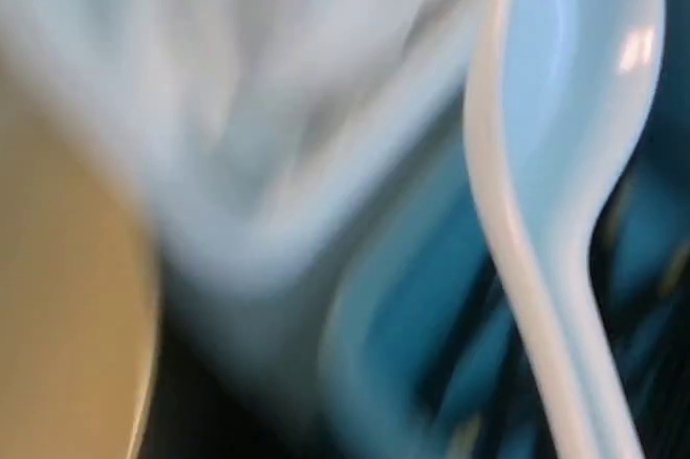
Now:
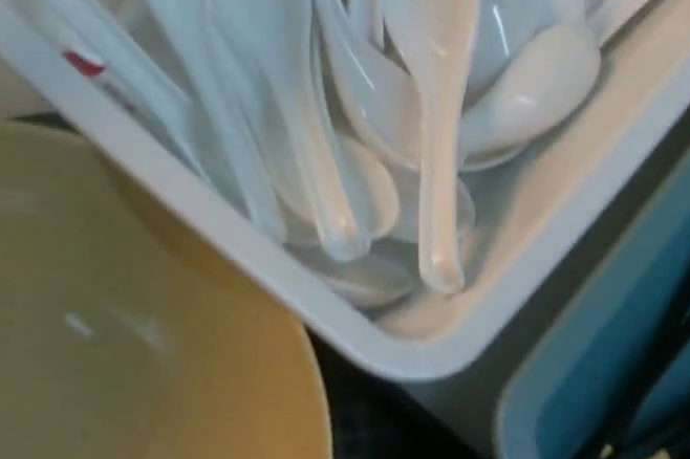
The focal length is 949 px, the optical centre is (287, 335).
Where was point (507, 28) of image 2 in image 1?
out of view
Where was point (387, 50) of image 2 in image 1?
out of view
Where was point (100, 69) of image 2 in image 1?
out of view
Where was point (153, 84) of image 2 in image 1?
out of view
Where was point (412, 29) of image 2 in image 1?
out of view
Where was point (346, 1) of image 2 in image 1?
out of view
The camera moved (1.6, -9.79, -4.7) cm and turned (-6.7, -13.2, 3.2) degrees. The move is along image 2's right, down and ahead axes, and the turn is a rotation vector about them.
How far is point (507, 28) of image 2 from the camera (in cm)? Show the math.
In image 1: out of view, so can't triangulate
Depth by eye ≈ 40.3 cm
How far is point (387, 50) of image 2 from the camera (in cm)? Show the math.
In image 1: out of view, so can't triangulate
Depth by eye ≈ 39.0 cm
